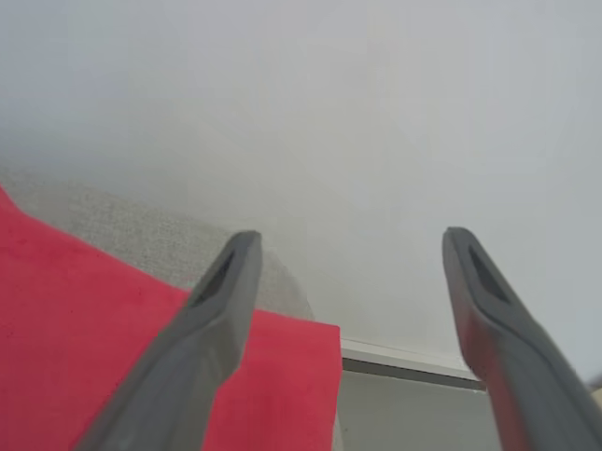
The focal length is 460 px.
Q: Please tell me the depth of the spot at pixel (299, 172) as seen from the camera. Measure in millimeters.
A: 370 mm
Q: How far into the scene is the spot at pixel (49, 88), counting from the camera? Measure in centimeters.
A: 32.0 cm
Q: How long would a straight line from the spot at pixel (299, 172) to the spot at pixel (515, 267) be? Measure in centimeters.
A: 26.0 cm
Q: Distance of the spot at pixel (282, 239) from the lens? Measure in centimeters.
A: 41.7 cm
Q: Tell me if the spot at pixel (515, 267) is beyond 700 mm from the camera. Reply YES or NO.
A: NO
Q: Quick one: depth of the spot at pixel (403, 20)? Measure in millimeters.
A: 296 mm
